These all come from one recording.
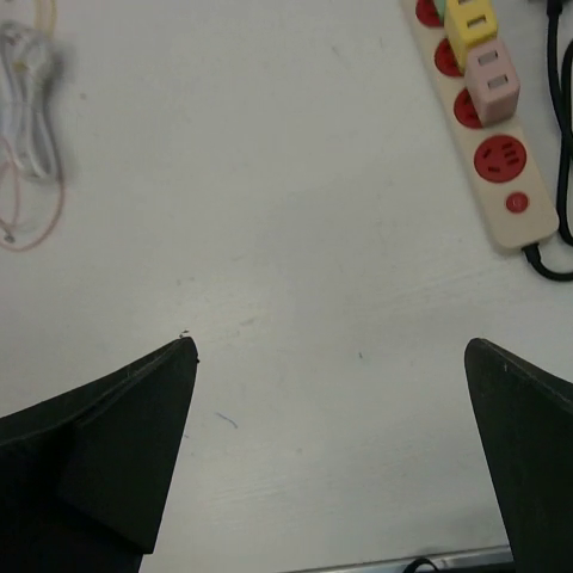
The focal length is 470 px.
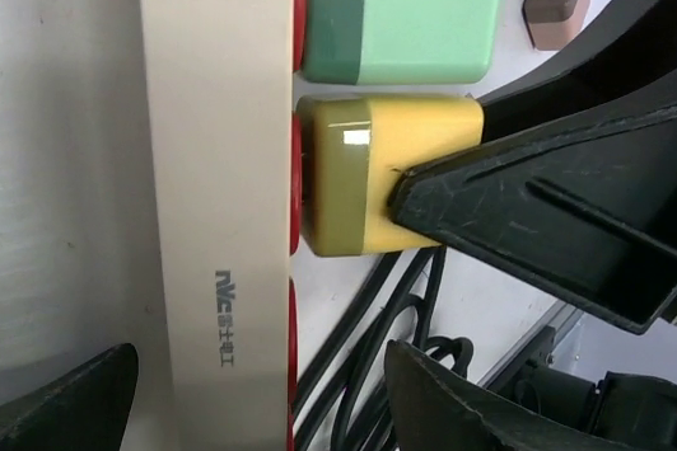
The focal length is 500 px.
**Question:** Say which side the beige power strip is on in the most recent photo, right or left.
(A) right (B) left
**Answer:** B

